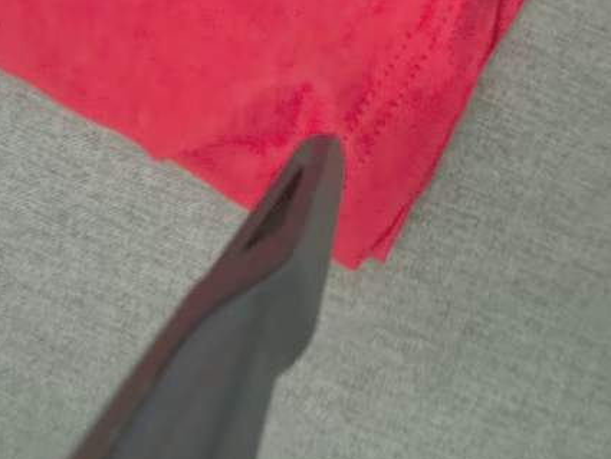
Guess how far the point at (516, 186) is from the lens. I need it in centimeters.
It's roughly 15.5 cm from the lens.
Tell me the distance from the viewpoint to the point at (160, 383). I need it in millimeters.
Roughly 75 mm.
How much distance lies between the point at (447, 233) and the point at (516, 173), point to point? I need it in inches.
~0.8 in
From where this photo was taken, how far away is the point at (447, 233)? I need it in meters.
0.161 m.
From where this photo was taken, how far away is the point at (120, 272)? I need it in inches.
Estimated at 7.2 in.
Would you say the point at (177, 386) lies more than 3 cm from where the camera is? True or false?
True.
